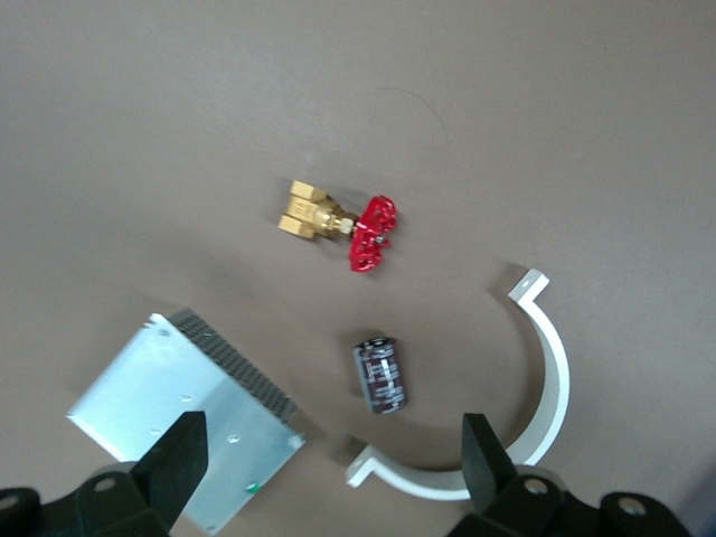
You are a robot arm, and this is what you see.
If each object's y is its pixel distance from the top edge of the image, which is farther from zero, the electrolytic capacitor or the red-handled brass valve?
The electrolytic capacitor

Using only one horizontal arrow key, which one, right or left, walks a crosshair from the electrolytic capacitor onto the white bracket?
Right

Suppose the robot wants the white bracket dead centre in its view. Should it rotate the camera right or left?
Right

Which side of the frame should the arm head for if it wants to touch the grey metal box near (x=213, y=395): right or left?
Left

